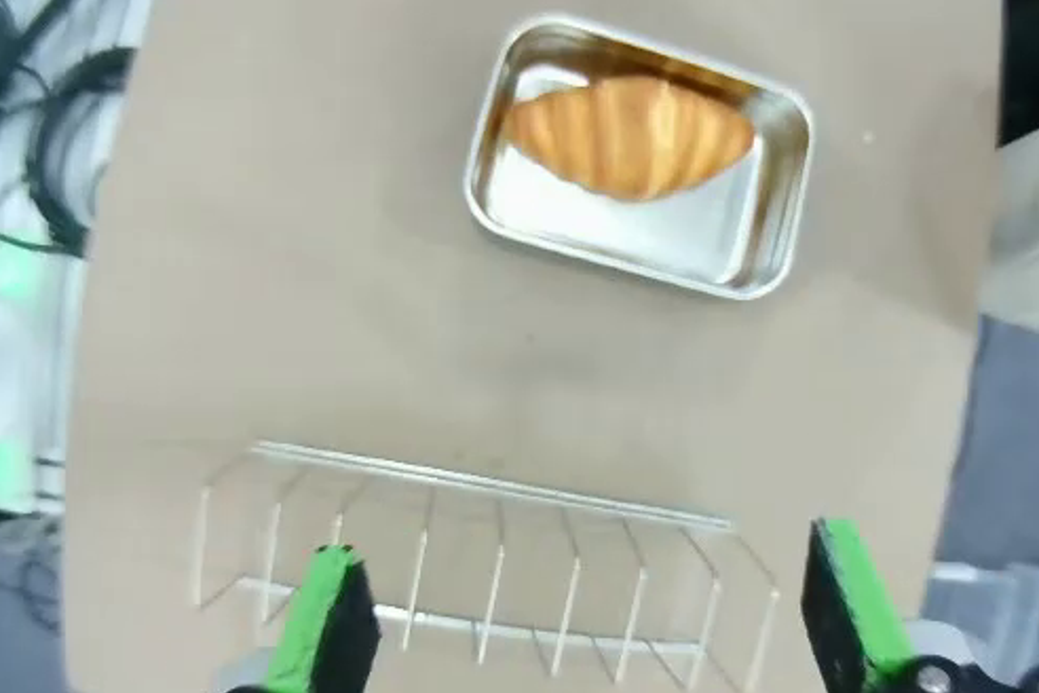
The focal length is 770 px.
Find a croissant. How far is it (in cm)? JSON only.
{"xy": [632, 136], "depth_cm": 41.6}
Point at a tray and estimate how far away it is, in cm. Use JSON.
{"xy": [721, 239], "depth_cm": 47.6}
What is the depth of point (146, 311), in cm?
42.6
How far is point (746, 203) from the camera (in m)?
0.475
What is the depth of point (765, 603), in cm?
49.3
